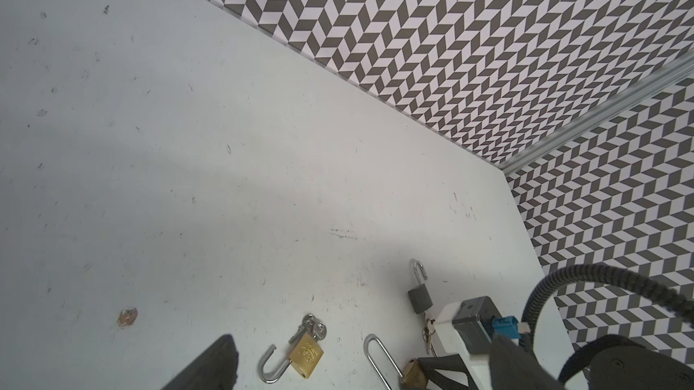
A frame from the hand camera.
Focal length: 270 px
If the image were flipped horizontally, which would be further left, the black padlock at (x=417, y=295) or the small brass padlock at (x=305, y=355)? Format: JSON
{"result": "the black padlock"}
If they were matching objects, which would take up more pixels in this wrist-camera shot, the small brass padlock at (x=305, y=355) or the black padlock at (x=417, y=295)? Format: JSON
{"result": "the small brass padlock"}
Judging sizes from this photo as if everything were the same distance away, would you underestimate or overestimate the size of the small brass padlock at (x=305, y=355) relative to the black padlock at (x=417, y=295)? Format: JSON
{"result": "overestimate"}
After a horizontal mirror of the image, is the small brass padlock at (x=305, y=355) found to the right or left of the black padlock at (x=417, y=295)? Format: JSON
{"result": "right"}
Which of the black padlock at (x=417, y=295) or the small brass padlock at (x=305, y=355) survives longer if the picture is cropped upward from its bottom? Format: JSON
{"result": "the black padlock"}
